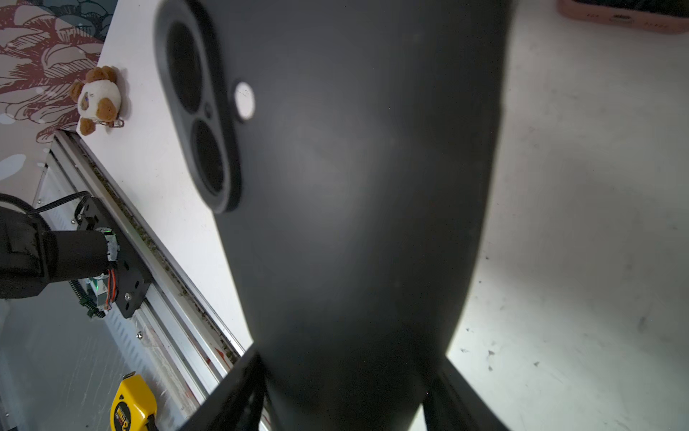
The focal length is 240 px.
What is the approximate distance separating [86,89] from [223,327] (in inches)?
15.04

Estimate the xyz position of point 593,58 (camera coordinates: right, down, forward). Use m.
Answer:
(0.155, -0.089, 0.150)

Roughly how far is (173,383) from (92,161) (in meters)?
0.377

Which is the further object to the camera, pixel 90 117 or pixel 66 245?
pixel 90 117

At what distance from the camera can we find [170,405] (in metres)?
0.290

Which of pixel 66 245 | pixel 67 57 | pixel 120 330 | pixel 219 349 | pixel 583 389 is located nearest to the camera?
pixel 583 389

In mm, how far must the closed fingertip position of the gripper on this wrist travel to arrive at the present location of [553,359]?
148

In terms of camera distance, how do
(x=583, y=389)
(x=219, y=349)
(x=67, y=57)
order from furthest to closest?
(x=67, y=57), (x=219, y=349), (x=583, y=389)

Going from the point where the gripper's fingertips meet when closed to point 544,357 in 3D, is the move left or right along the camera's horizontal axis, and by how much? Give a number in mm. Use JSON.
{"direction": "right", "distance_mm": 128}

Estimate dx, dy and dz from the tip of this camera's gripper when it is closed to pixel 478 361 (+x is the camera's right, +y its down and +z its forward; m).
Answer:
(0.094, 0.046, 0.073)

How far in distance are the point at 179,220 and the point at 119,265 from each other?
12.6cm

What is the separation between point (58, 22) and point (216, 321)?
0.557m

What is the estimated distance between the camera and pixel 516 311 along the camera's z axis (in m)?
0.160

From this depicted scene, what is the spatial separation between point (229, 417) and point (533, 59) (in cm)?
23.6

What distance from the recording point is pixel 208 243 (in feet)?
0.928

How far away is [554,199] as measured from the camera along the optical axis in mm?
154

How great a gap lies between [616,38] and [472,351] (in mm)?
204

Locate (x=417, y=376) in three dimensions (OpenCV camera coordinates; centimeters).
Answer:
(2.1, 4.4, 7.0)

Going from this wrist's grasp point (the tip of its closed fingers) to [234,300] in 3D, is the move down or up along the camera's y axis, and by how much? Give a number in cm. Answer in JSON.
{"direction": "down", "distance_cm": 3.9}

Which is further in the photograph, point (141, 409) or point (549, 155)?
point (141, 409)

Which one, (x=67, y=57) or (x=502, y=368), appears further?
(x=67, y=57)

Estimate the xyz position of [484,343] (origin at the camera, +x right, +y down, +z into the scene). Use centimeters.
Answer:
(9.7, 8.5, 16.7)

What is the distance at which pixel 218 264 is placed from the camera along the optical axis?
27.4cm

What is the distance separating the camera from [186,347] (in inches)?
11.39

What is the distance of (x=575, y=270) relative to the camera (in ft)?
0.488

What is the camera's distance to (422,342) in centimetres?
6.8

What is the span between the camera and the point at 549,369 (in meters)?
0.152
